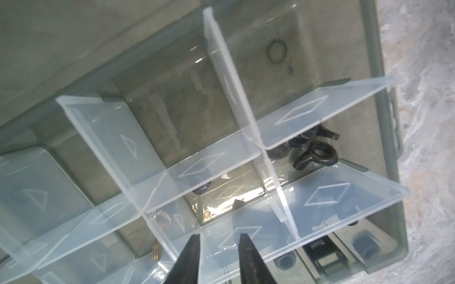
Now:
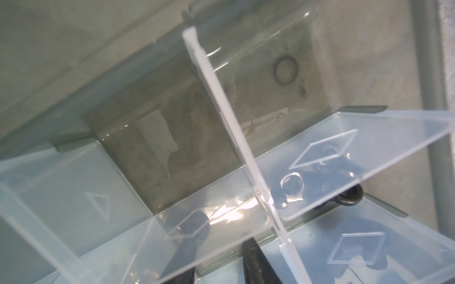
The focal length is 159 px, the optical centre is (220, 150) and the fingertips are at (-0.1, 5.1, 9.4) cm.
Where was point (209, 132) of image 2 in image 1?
[214, 100]
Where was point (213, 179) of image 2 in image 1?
[214, 141]
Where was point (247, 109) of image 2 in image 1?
[245, 83]
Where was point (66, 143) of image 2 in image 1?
[107, 96]
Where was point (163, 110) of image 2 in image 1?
[177, 80]
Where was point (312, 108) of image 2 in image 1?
[298, 84]
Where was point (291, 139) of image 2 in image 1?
[280, 109]
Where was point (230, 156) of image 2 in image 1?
[229, 121]
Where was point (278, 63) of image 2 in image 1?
[271, 45]
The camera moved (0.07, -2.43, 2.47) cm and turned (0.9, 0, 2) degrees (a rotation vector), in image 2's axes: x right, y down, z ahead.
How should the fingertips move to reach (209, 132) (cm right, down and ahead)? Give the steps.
Match in image 1: (214, 100)
Lens distortion: small, but non-square pixels can throw off triangulation
Depth ≈ 10.4 cm
Right of the camera = (x - centre x) × depth / focal length = (209 - 220) × 10.4 / 159 = -0.7 cm
Down from the camera = (y - centre y) × depth / focal length = (132 - 150) × 10.4 / 159 = -1.2 cm
From the fingertips = (right, down, depth) - fingertips = (-0.7, -1.2, 10.4) - (-0.1, 5.1, 9.4) = (-0.6, -6.3, 1.0) cm
Would the fingertips close on that exact spot? no
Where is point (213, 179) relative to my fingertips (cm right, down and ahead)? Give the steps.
Match in image 1: (214, 141)
Lens distortion: small, but non-square pixels can throw off triangulation
Depth ≈ 11.2 cm
Right of the camera = (x - centre x) × depth / focal length = (213 - 220) × 11.2 / 159 = -0.5 cm
Down from the camera = (y - centre y) × depth / focal length = (179 - 150) × 11.2 / 159 = 2.0 cm
From the fingertips = (right, down, depth) - fingertips = (-0.5, 2.0, 11.2) - (-0.1, 5.1, 9.4) = (-0.4, -3.1, 1.8) cm
Would the fingertips close on that exact spot? no
